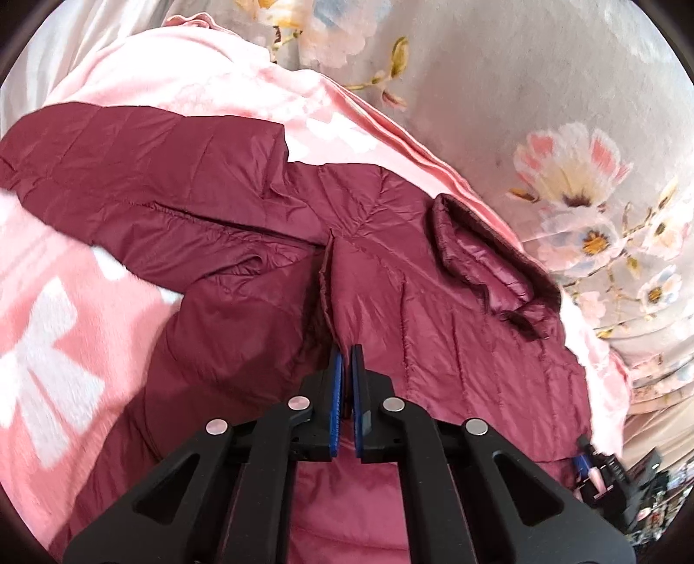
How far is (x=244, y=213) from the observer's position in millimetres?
183

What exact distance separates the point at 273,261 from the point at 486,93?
358 mm

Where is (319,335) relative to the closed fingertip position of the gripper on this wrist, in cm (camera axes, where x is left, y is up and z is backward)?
(1.8, -0.1, -3.7)

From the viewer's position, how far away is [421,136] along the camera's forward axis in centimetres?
38.0

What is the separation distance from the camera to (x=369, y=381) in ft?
0.302

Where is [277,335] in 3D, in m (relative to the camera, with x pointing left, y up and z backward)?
(0.042, -0.033, -0.155)

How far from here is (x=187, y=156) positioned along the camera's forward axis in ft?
0.583

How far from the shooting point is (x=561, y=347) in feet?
1.006

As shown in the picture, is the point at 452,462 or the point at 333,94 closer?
the point at 452,462

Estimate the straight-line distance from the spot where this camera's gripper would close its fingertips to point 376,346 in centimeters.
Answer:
5.1

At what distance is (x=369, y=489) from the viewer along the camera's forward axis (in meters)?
0.119

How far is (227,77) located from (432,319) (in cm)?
37.3

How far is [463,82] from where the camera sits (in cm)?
27.1

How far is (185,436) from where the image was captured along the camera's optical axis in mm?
97

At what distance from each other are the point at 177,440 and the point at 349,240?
0.647ft

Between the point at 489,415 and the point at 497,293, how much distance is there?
6.12 inches

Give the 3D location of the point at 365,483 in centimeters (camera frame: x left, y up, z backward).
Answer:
(-1.1, -11.7, -12.0)

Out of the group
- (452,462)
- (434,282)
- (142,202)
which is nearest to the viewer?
(452,462)

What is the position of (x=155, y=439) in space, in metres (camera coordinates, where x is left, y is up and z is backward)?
(0.095, -0.079, -0.088)

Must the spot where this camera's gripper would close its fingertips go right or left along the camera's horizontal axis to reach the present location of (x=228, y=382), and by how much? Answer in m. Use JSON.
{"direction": "left", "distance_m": 0.064}

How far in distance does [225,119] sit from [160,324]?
0.656 ft

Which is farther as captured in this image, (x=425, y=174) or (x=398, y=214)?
(x=425, y=174)

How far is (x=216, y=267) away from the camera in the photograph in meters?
0.159

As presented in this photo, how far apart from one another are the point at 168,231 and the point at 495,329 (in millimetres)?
327

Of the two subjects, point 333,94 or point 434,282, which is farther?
point 333,94

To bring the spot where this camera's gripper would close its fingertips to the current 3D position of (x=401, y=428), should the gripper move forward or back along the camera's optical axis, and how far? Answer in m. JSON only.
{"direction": "back", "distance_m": 0.063}

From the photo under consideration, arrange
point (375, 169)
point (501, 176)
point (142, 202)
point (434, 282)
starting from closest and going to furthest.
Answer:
point (142, 202) → point (434, 282) → point (375, 169) → point (501, 176)
